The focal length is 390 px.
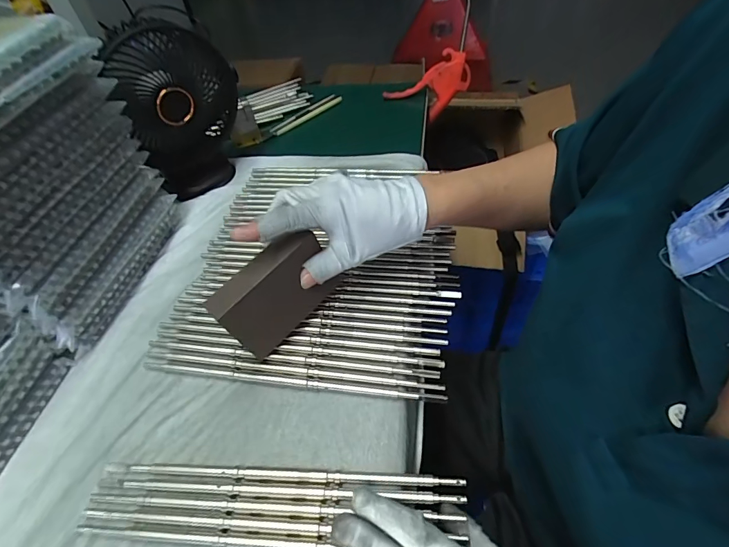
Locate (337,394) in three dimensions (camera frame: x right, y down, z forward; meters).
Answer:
(-0.022, 0.097, 0.317)

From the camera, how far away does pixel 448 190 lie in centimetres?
32.6

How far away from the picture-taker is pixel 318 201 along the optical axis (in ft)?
0.97

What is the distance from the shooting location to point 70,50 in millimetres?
307

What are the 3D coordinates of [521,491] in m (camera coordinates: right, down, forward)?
(0.130, 0.181, 0.326)

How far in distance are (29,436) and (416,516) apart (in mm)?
323

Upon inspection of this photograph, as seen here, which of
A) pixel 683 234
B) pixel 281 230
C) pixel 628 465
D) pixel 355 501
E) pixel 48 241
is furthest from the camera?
pixel 48 241

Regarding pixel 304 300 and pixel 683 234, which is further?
pixel 304 300

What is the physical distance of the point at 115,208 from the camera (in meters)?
0.38

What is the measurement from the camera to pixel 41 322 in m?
0.33

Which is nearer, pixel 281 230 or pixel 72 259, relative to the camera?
pixel 281 230

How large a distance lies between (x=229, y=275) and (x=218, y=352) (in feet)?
0.30

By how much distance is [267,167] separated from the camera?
0.51 m

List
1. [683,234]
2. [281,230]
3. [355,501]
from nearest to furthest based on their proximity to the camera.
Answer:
[683,234] < [355,501] < [281,230]

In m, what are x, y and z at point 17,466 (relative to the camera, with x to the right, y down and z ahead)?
(-0.275, 0.153, 0.312)

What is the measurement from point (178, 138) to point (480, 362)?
460mm

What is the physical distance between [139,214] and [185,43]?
18.8 cm

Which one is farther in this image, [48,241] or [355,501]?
[48,241]

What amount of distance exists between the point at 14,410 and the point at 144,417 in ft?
0.34

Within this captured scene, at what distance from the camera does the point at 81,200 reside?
1.136ft

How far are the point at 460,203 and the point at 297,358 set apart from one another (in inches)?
7.47

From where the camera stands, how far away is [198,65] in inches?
17.75

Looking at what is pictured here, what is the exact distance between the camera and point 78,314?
1.161 feet
